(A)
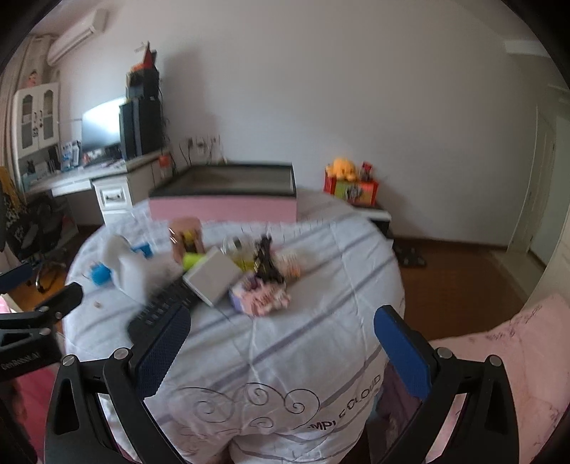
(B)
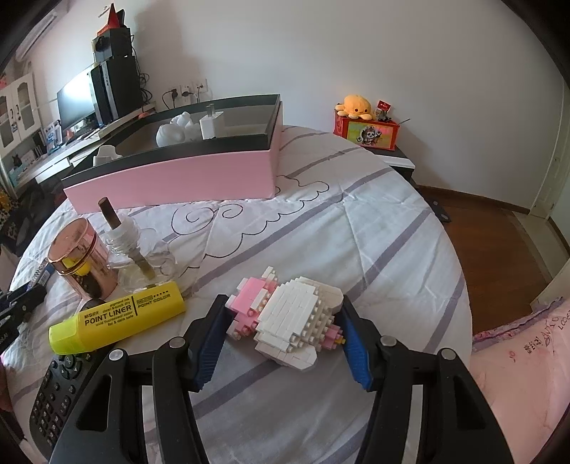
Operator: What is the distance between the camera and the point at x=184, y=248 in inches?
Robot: 6.0 in
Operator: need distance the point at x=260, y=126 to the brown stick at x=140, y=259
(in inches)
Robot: 12.0 in
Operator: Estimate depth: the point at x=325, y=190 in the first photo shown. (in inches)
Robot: 56.9 in
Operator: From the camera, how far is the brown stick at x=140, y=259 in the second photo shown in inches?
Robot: 4.6 in
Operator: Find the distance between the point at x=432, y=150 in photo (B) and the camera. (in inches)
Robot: 45.6 in
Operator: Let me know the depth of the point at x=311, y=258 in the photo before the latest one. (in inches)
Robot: 11.5 in
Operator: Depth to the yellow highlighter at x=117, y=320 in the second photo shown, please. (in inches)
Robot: 3.7 in
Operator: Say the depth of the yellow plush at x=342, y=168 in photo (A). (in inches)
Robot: 48.7 in
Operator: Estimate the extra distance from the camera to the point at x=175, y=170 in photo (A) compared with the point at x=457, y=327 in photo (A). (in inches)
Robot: 17.8 in
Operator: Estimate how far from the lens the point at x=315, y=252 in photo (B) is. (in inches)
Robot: 5.7 in
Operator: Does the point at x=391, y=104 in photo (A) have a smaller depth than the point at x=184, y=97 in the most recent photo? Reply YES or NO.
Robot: NO
